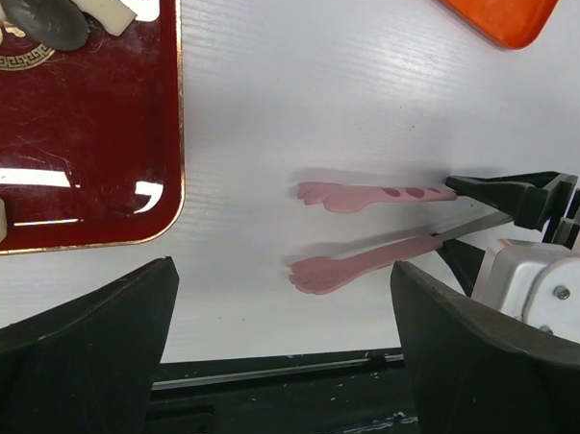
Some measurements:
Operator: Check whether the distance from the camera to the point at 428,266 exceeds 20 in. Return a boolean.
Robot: False
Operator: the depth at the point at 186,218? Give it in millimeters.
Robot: 268
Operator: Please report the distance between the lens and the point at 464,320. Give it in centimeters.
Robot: 8.8
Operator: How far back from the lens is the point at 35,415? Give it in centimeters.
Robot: 7.0
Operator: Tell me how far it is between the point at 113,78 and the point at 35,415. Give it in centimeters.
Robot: 19.6
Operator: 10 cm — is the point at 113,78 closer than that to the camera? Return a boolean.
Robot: False
